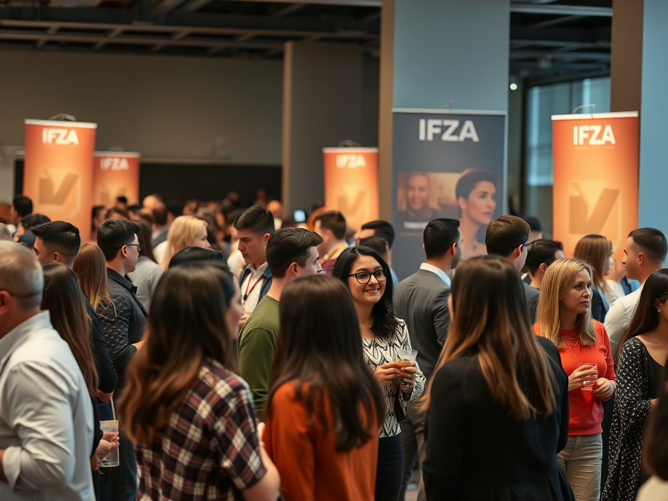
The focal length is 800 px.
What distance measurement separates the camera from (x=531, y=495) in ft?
7.14

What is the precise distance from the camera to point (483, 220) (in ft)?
22.5

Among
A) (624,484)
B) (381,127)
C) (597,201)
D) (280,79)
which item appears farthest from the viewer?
(280,79)

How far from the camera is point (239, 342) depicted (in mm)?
2857

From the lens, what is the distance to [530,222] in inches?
285

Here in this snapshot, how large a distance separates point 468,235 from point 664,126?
5.78 ft

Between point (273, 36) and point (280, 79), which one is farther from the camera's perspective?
point (280, 79)

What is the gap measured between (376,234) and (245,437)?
460 cm

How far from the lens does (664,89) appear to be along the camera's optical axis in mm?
6359

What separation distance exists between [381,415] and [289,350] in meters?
0.29

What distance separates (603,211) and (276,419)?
15.4 ft

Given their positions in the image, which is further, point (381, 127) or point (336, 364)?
point (381, 127)

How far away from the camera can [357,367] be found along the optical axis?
2.00 m

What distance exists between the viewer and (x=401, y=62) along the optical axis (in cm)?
773

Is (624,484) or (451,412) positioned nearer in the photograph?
(451,412)

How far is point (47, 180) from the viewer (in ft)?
26.8

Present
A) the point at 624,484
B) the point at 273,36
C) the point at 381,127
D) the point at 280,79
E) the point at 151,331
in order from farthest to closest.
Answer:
the point at 280,79 > the point at 273,36 > the point at 381,127 > the point at 624,484 > the point at 151,331

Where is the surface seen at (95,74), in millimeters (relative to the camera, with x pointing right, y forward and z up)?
(-4951, 16641, 3664)

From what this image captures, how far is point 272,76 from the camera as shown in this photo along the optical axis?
1742 centimetres

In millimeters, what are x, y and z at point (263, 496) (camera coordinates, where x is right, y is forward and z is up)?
(-158, 1804, -554)

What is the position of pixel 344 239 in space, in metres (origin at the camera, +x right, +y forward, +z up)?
(0.09, 6.79, 0.10)

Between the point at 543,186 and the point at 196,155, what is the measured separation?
7884 mm

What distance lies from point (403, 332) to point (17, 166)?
15.3m
